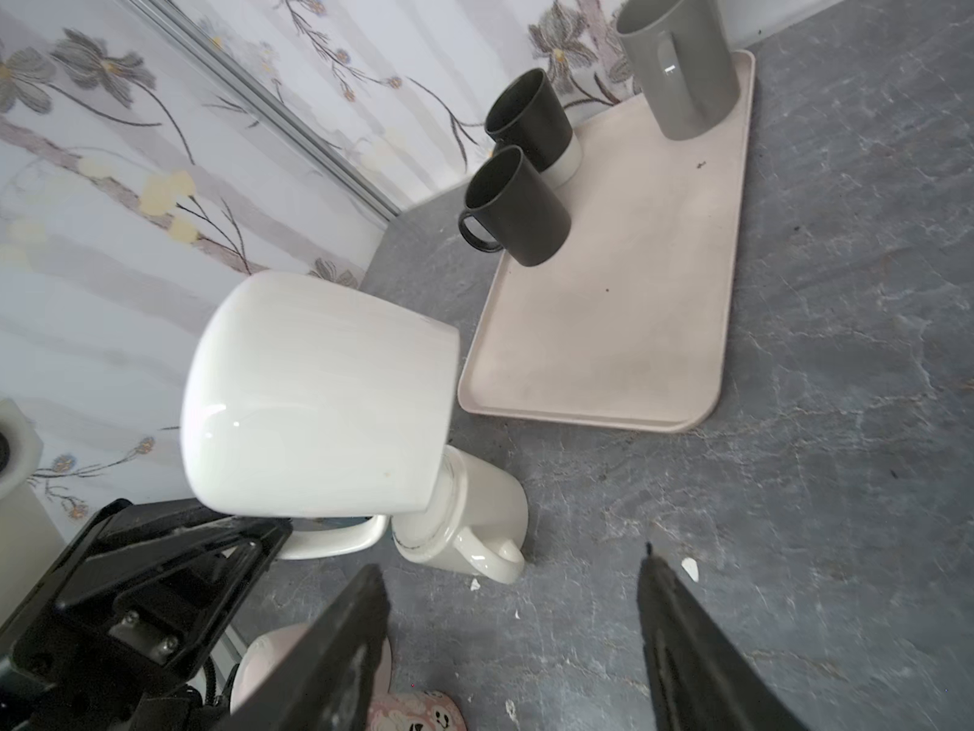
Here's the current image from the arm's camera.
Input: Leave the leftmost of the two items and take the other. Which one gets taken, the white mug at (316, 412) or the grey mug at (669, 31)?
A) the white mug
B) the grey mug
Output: B
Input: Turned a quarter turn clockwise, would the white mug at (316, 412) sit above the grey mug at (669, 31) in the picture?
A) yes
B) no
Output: A
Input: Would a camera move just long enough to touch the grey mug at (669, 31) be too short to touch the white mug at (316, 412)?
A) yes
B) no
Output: B
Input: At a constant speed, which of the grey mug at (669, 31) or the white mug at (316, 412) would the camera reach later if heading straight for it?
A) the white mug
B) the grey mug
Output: B
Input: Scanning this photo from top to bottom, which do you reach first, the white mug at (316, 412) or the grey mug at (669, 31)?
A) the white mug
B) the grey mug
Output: B
